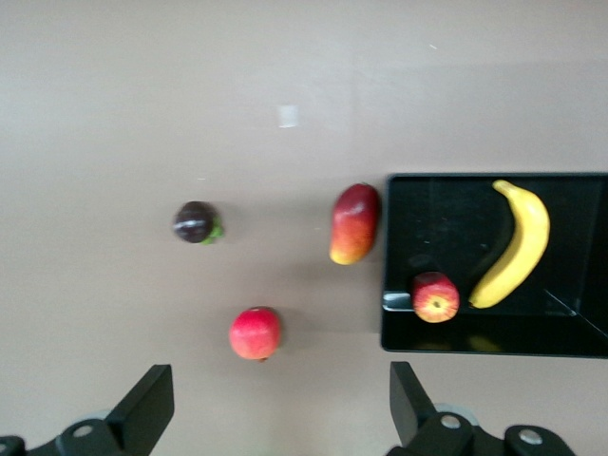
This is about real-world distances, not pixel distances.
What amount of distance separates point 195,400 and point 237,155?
1.492 ft

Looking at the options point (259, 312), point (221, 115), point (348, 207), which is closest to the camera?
point (348, 207)

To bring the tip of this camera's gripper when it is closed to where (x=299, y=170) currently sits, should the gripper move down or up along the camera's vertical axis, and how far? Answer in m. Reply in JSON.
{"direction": "up", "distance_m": 0.153}

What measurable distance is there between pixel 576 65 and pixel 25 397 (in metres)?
1.07

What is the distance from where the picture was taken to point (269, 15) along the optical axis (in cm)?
49.4

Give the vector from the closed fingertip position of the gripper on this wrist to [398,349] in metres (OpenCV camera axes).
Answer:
(0.136, 0.098, 0.338)

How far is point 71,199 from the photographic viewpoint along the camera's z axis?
59.1cm

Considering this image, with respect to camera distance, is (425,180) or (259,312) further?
(259,312)

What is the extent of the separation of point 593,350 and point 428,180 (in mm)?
315

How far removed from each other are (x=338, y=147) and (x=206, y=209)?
0.21 metres

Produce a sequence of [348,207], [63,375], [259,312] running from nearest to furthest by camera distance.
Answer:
[348,207], [259,312], [63,375]

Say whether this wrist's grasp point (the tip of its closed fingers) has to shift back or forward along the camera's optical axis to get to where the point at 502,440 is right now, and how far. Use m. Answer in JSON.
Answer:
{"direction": "back", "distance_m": 0.061}

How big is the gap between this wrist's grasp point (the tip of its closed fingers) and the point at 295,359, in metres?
0.49

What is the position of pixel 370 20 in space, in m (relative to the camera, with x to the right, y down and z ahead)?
(0.083, -0.280, 0.484)

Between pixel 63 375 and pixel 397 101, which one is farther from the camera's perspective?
pixel 63 375

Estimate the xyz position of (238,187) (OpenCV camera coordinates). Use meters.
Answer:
(-0.103, -0.068, 0.560)

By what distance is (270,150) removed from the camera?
21.29 inches

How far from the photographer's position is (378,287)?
585 mm

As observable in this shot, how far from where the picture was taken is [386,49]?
49.1 cm

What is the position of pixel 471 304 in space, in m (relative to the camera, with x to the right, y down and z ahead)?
(0.260, 0.114, 0.579)

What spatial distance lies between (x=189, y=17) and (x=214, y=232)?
0.30 m

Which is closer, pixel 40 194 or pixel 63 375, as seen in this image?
pixel 40 194

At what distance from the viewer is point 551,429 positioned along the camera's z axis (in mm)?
623

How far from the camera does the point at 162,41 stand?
0.52 metres

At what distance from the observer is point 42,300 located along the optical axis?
64.8cm

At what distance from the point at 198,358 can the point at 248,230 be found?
0.850ft

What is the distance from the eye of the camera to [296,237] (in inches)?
22.56
